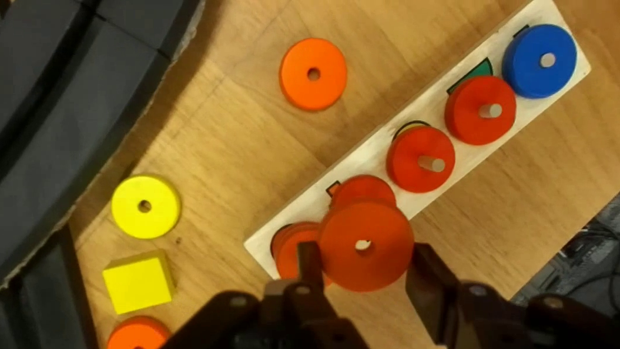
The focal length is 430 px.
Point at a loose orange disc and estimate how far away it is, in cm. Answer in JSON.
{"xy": [300, 85], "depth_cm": 23.2}
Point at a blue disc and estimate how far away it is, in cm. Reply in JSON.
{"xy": [533, 70], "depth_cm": 22.7}
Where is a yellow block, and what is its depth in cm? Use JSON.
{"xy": [138, 282], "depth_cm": 24.3}
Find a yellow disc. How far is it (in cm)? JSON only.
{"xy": [144, 223], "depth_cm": 24.1}
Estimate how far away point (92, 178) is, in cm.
20.7
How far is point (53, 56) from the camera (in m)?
0.188
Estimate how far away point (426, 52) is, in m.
0.244
